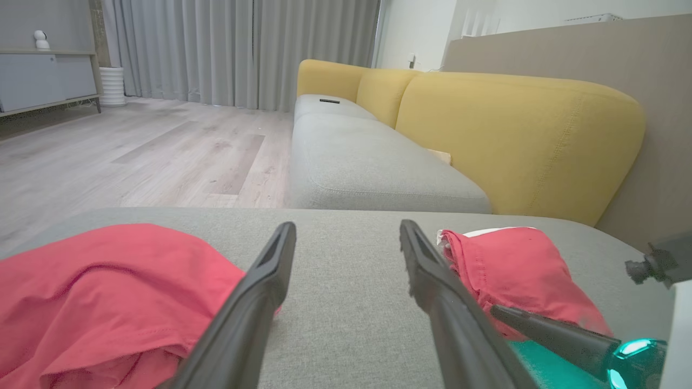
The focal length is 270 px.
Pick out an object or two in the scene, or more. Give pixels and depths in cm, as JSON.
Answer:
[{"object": "yellow backrest", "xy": [519, 135], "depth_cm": 74.3}]

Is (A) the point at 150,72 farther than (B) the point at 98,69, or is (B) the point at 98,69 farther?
(A) the point at 150,72

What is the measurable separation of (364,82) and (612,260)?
7.856 ft

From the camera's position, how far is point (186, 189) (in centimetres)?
122.7

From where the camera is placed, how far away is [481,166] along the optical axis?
2.884ft

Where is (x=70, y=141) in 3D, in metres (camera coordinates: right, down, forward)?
(-1.724, -0.407, 1.568)

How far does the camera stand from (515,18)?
147.7 centimetres

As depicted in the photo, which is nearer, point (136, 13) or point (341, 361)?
point (341, 361)

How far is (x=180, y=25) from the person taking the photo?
9.508ft

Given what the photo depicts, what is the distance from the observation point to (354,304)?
0.881 ft

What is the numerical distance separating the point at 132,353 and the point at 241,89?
12.202 feet

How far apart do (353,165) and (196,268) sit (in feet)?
1.810

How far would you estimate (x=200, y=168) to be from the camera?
146.1cm

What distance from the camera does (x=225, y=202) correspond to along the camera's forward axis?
1.168 meters

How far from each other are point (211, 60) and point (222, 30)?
1.203 feet

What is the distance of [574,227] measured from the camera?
0.575 metres

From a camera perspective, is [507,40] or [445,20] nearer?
[507,40]

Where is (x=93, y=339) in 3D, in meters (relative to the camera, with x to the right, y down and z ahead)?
(-0.166, 0.088, 0.165)
